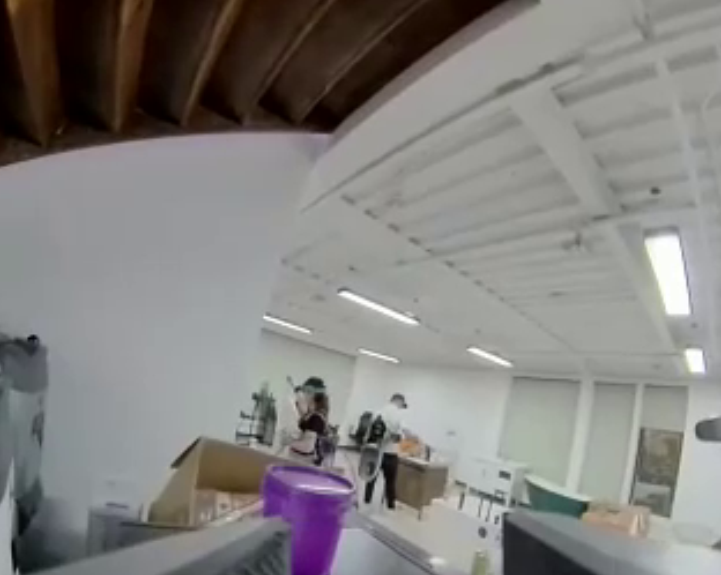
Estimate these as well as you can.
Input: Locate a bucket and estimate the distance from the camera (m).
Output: 308,513, 0.48 m
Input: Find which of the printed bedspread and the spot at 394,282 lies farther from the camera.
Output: no printed bedspread in view
